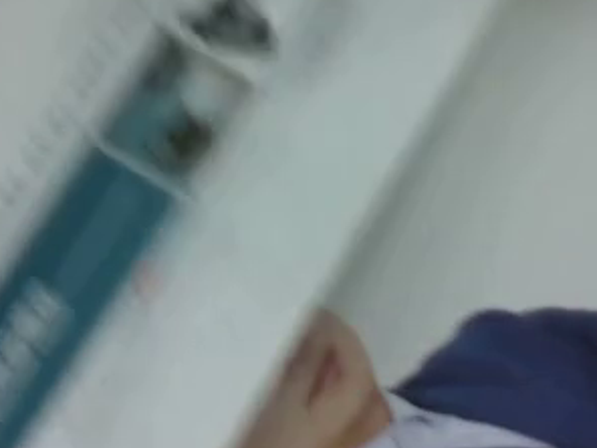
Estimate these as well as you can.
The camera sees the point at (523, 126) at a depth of 26.3 cm.
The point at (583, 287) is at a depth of 25.3 cm.
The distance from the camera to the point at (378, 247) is 26.5 cm.
